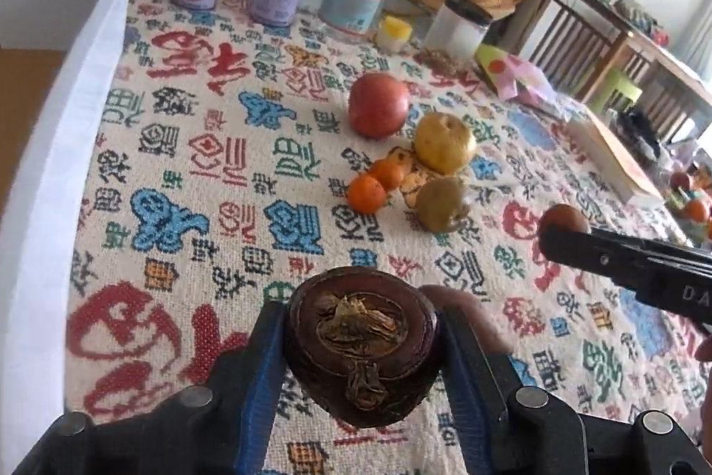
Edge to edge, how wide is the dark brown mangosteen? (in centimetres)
about 4.3 centimetres
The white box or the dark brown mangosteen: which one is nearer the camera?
the dark brown mangosteen
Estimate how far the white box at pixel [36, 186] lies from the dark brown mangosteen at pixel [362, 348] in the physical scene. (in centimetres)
about 16.2 centimetres
